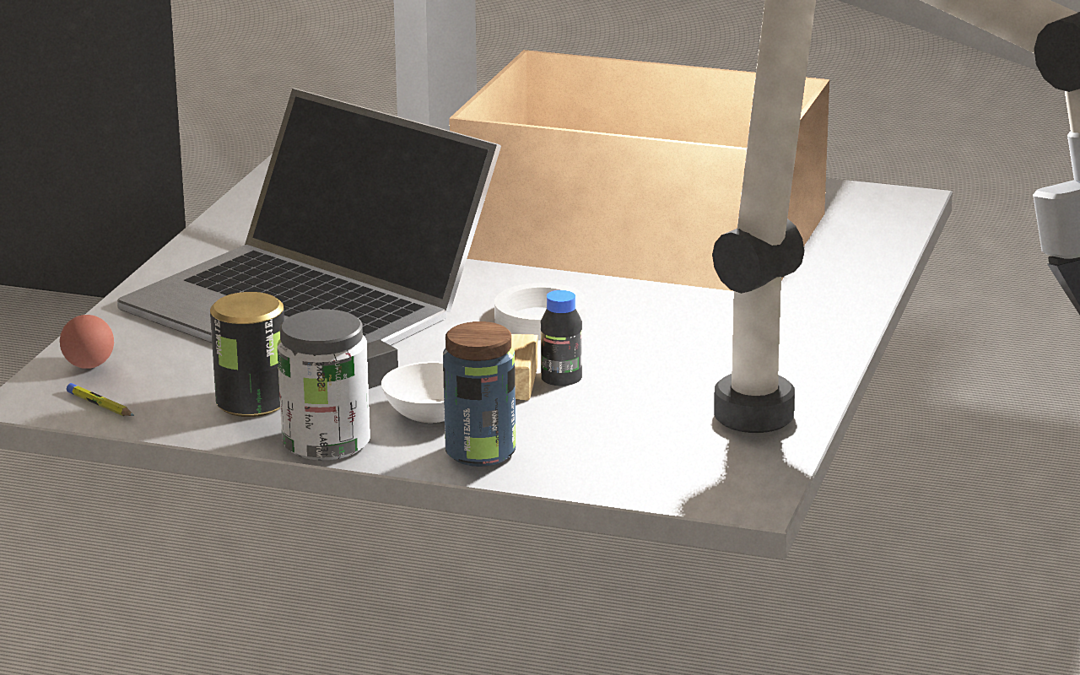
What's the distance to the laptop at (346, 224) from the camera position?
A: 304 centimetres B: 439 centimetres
A: 304 centimetres
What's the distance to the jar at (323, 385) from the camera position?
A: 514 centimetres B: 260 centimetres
B: 260 centimetres
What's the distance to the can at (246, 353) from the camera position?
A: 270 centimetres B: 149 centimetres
A: 270 centimetres
